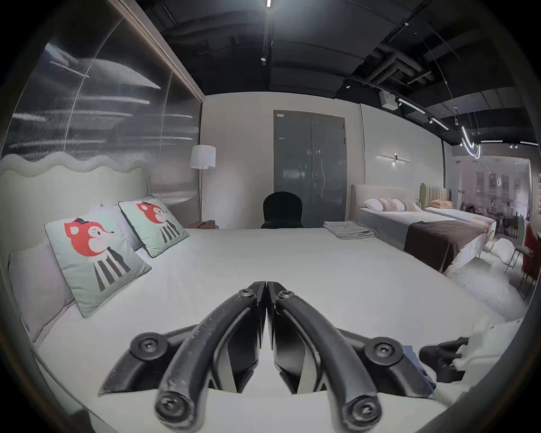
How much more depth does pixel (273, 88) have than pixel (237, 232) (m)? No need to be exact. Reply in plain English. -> Pixel (273, 88) is 1.2 m farther back.
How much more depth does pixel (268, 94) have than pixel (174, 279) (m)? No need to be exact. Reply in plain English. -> Pixel (268, 94) is 1.9 m farther back.
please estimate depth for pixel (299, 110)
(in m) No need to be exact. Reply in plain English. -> I'd estimate 2.6 m.
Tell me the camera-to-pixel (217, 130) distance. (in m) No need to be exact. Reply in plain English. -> 2.6 m or so.
